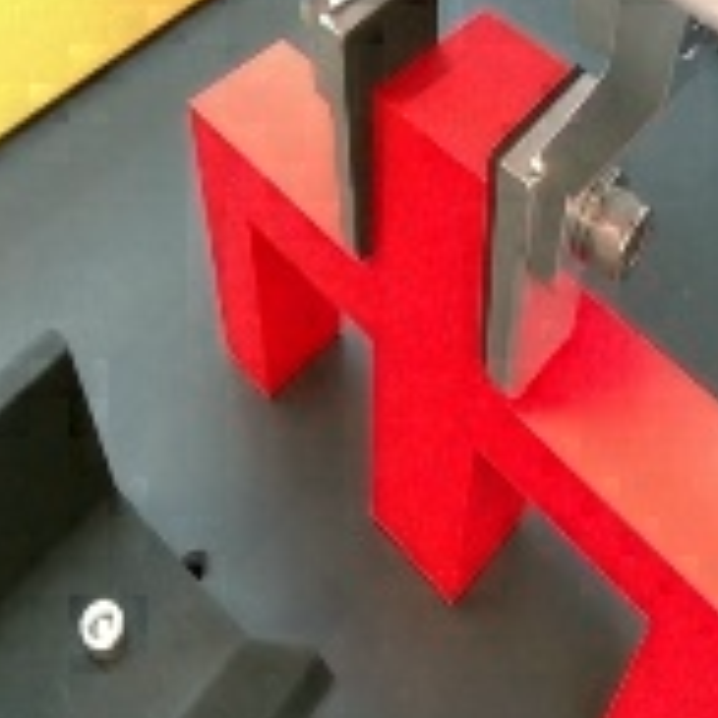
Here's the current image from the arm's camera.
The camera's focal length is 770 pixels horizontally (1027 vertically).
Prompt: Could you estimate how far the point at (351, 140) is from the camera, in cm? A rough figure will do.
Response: Looks like 14 cm.

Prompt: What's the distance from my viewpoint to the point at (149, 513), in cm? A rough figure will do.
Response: Its depth is about 21 cm.

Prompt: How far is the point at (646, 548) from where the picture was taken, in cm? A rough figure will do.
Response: Roughly 13 cm from the viewpoint.

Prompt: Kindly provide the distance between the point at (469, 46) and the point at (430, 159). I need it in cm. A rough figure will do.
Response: roughly 2 cm

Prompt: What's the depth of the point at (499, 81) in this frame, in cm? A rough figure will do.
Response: Roughly 14 cm from the viewpoint.

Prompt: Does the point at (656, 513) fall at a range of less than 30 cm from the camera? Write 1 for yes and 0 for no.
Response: 1

